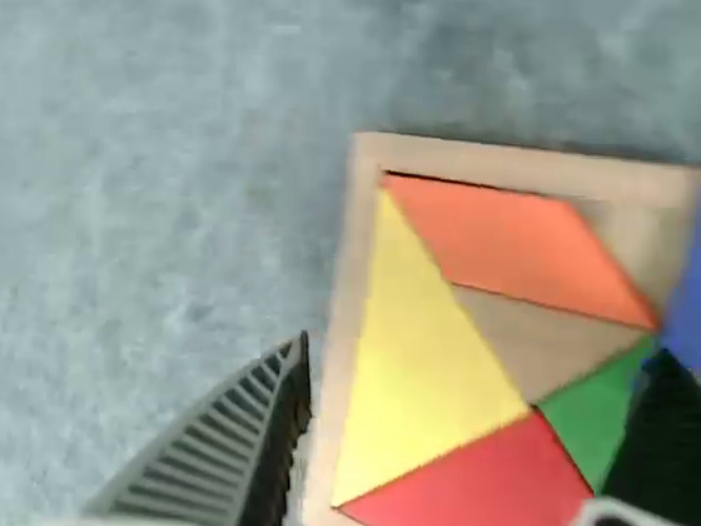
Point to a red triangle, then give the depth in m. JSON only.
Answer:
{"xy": [473, 497], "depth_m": 0.156}

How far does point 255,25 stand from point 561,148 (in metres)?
0.096

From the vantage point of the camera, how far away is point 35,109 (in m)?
0.228

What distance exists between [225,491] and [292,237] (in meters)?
0.102

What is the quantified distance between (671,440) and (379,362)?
0.087 meters

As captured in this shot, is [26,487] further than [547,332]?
Yes

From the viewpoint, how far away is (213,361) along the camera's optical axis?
209 millimetres

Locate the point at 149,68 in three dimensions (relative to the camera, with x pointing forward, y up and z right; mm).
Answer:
(193, 66, -68)

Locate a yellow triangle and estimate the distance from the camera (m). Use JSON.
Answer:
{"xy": [416, 360], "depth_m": 0.161}

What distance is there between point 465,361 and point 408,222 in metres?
0.041

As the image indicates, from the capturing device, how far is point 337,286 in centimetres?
17.1

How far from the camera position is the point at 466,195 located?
5.84 inches

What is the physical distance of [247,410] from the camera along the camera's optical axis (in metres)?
0.102

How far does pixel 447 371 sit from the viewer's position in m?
0.157

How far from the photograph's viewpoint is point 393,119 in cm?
15.4

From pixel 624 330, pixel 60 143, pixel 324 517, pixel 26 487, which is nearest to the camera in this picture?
pixel 624 330

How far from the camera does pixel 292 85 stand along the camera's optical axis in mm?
167

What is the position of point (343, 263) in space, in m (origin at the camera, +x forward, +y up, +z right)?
(0.169, 0.000, -0.002)

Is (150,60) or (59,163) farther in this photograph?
(59,163)
